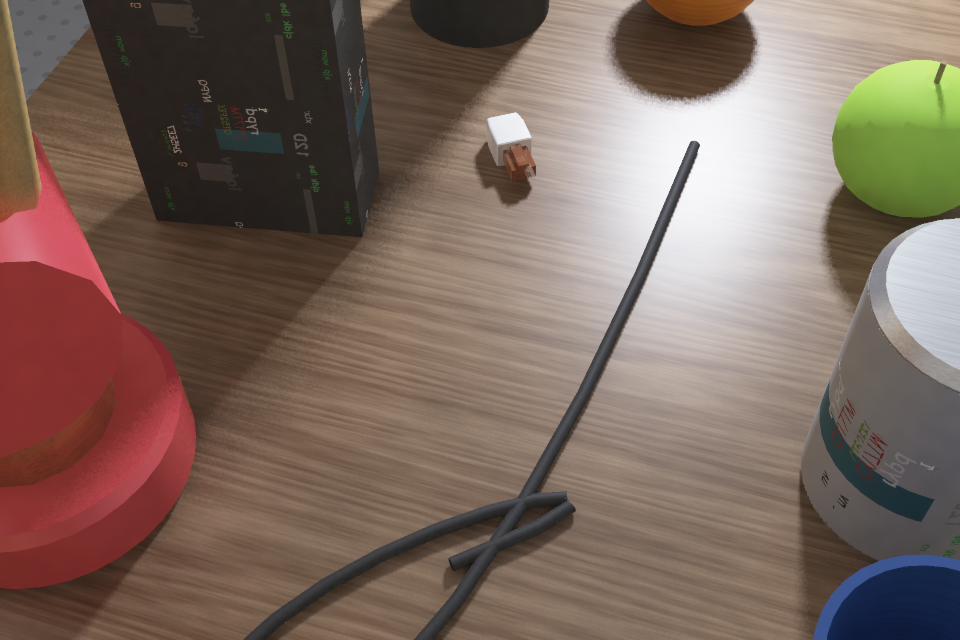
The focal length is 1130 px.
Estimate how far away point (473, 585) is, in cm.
40.0
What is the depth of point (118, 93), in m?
0.46
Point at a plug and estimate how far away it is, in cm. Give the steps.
Position in the image: (511, 145)
Opposite edges: (491, 151), (531, 143)
Size in pixels = √((531 − 491)² + (151 − 143)²) = 41 px
True size ≈ 1.9 cm
Distance = focal length × true size ÷ size in pixels = 1130 × 1.9 ÷ 41 = 52.4 cm
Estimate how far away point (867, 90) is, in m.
0.49
